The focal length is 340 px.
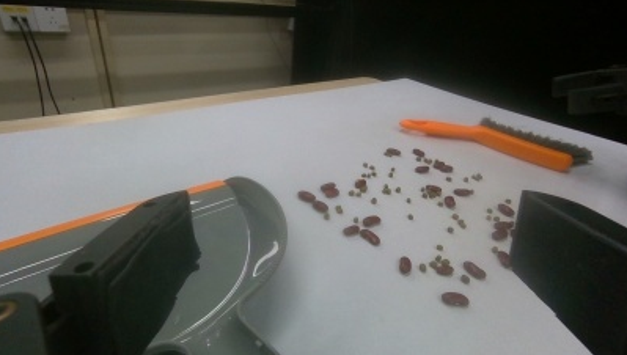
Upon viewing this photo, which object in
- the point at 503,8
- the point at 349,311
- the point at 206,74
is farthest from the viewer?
the point at 206,74

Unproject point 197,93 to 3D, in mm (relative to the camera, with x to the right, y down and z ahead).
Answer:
(-539, -390, 1592)

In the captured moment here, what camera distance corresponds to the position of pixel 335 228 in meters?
0.261

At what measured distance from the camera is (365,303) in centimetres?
20.2

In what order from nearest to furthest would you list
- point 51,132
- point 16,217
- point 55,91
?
point 16,217 → point 51,132 → point 55,91

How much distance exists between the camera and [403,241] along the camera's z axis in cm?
25.6

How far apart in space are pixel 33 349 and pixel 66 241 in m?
0.201

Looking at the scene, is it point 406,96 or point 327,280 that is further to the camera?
point 406,96

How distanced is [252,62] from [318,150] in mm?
1458

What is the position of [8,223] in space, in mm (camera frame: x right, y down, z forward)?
(-204, 31, 229)

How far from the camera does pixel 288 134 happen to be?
41.1 cm

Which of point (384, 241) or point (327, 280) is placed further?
point (384, 241)

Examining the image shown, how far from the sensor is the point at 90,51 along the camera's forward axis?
4.089ft

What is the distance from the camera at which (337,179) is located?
12.90 inches

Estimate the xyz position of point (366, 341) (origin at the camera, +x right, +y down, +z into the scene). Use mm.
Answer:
(29, 88, 180)

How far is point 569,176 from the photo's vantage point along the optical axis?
38.9 cm

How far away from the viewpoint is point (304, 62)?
5.345ft

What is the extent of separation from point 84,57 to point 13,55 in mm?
198

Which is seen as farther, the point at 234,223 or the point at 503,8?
the point at 503,8

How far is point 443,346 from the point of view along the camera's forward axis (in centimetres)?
18.1

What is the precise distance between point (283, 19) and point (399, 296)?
68.38 inches

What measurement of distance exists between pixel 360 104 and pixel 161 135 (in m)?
0.307

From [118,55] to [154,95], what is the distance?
0.204m
